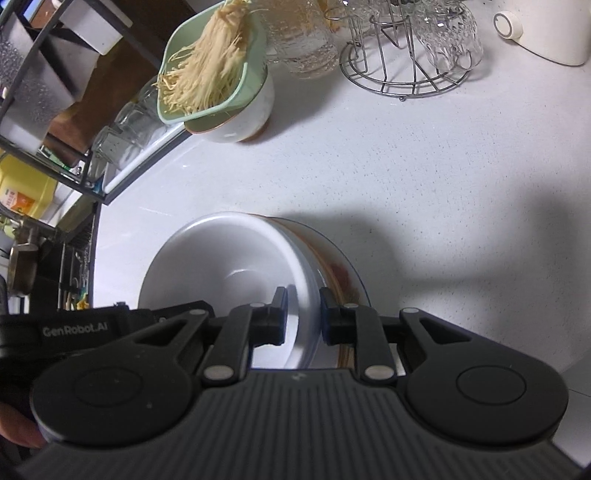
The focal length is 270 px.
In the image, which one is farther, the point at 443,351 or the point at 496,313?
the point at 496,313

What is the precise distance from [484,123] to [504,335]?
7.73 inches

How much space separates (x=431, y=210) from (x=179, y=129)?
0.36 m

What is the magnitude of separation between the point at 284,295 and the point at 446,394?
0.265 ft

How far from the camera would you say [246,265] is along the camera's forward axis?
17.0 cm

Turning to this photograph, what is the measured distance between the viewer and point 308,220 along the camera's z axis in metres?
0.25

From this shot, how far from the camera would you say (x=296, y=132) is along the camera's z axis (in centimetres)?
29.7

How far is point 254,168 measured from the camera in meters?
0.30

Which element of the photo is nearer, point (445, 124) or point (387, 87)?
point (445, 124)

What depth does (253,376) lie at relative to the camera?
55mm

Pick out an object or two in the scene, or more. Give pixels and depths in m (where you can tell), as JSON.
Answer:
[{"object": "black shelf rack", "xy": [38, 44]}, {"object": "plate", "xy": [344, 273], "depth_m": 0.186}]

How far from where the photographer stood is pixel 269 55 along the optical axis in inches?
11.71

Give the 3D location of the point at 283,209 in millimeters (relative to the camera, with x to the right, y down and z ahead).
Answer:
(-15, -16, 268)

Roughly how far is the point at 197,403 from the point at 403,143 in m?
0.26

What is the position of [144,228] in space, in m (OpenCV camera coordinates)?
(-0.226, 0.004, 0.355)

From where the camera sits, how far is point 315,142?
0.924ft

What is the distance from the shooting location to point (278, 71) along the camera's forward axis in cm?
35.7

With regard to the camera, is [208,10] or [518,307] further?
[208,10]
